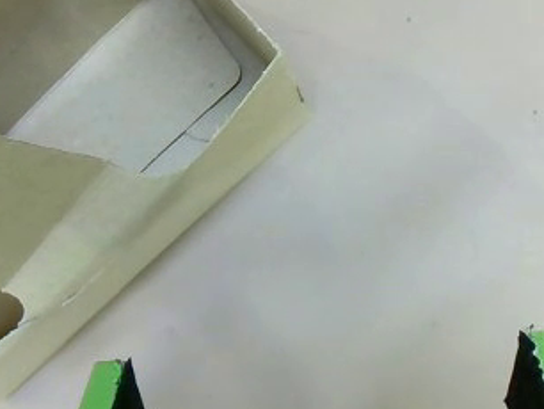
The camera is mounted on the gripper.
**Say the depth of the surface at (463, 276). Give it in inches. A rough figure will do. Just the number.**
9

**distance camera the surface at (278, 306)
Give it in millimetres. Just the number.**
238

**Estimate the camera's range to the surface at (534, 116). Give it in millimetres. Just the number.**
225

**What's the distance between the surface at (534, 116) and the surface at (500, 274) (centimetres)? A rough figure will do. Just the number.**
6

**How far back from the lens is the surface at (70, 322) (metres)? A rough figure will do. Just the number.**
0.23

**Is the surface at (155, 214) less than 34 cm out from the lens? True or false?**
True

